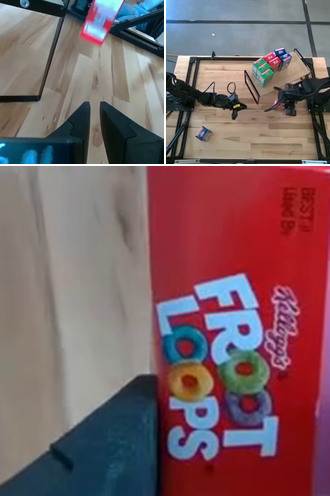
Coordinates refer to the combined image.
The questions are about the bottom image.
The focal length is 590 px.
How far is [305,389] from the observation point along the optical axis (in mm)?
88

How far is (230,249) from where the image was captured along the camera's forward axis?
0.277ft

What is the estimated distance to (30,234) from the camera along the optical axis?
0.949ft

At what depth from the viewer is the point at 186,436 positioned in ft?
0.30

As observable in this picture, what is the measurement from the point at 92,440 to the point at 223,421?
0.073ft

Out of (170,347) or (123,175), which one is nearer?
(170,347)

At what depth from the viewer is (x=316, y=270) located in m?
0.08

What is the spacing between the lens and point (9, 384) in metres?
0.30

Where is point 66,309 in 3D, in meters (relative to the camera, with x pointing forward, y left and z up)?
(0.293, 0.047, 0.011)

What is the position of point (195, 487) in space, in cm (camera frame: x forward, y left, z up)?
(9.4, -0.5, -2.4)

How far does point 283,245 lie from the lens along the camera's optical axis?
8.3 cm

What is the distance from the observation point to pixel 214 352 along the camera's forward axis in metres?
0.09

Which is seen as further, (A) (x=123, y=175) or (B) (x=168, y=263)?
(A) (x=123, y=175)

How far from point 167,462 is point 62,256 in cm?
21.0

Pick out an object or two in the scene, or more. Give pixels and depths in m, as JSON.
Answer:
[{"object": "red cereal box", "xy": [267, 354], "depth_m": 0.088}]

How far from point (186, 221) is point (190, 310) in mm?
13

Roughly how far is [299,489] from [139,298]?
0.670 feet
